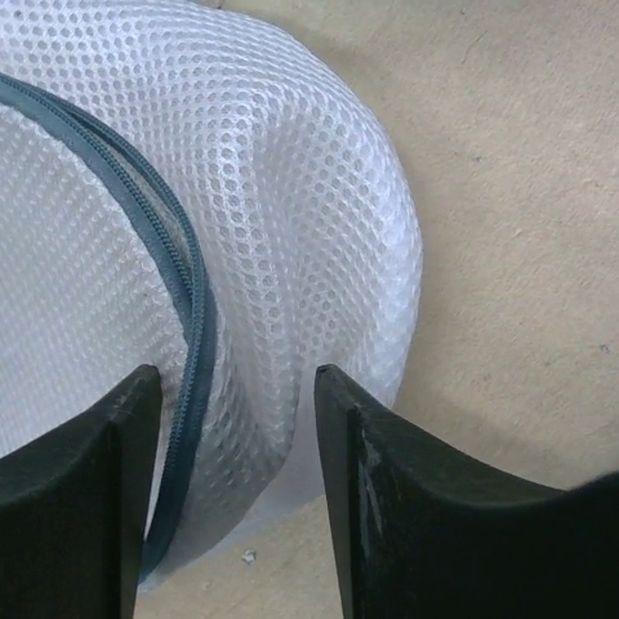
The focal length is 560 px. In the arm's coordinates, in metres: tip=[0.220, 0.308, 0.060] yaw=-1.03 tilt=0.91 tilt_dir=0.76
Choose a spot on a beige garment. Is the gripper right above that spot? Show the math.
Beige garment: pixel (580, 115)
Where the gripper would land: (237, 375)
Offset right in the image ≈ 0.095 m
Offset up in the image ≈ 0.078 m
Image right, in the arm's axes = (cos(yaw), sin(yaw)) = (cos(-1.03), sin(-1.03)) = (0.515, -0.857)
Image up, in the arm's axes = (-sin(yaw), cos(yaw)) = (0.857, 0.515)
Move = offset right × image right + offset up × image up = 0.095 × (0.515, -0.857) + 0.078 × (0.857, 0.515) = (0.116, -0.041) m
New position = tip + move = (0.220, 0.308) + (0.116, -0.041) = (0.336, 0.267) m
Length of the move = √(0.116² + (-0.041)²) = 0.123 m
Lined up (within 0.02 m)? 0.123 ≥ 0.02, so no
